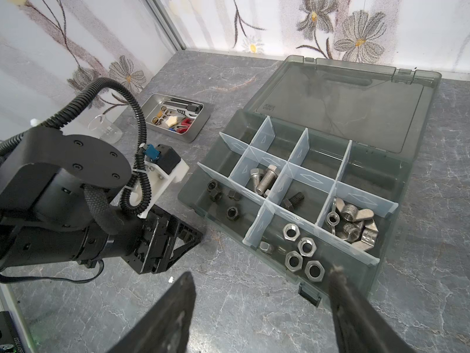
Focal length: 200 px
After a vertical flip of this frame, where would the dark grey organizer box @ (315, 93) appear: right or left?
right

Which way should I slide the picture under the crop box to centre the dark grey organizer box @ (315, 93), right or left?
left

